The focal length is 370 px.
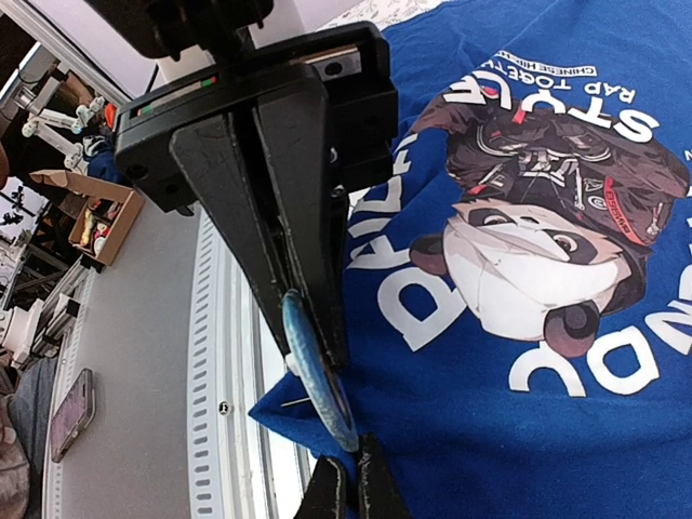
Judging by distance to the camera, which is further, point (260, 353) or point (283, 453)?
point (260, 353)

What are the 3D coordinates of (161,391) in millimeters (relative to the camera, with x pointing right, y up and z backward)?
(-172, -124, -296)

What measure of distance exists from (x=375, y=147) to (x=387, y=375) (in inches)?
3.80

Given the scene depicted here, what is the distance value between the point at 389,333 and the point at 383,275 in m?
0.030

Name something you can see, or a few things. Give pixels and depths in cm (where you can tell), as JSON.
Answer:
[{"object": "thin pin", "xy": [295, 402]}, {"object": "brooch", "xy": [316, 369], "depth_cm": 8.1}]

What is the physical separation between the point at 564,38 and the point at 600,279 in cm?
22.6

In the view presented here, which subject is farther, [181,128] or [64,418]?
[64,418]

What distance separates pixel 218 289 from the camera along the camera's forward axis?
317mm

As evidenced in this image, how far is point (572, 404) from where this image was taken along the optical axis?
12.1 cm

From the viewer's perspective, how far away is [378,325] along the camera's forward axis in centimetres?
16.9

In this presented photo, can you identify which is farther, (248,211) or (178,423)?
(178,423)

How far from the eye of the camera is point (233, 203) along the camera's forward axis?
0.093 meters

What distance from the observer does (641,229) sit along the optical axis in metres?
0.147

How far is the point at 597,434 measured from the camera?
10.9cm

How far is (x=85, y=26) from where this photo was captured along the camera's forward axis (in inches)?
18.21

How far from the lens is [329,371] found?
0.091m

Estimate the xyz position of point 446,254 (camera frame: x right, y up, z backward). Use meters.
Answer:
(0.049, 0.001, -0.179)
